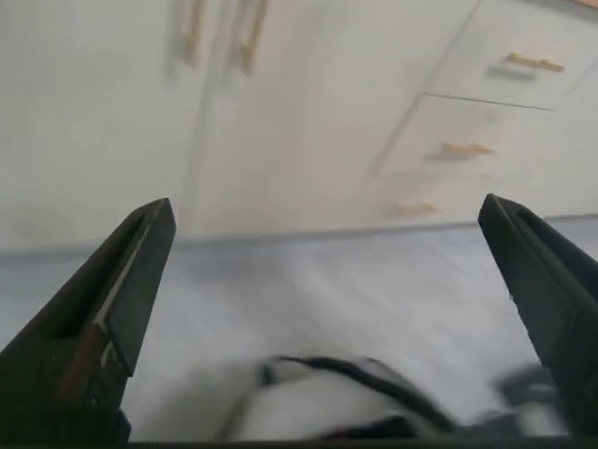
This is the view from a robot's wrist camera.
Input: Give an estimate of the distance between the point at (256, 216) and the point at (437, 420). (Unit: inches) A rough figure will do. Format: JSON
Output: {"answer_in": 20}
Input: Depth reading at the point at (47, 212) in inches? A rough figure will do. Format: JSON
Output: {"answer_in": 26}
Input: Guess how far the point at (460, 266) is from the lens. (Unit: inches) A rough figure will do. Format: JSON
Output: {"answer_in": 51}
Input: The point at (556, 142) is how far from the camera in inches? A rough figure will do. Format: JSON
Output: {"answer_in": 43}
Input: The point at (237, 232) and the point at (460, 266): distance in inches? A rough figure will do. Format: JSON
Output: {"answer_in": 30}
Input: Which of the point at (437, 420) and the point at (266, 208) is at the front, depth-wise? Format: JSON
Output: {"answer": "point at (437, 420)"}
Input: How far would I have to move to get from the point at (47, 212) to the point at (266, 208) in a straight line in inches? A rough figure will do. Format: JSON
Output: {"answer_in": 16}
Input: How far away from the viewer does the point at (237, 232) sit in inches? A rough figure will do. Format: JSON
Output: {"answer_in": 36}
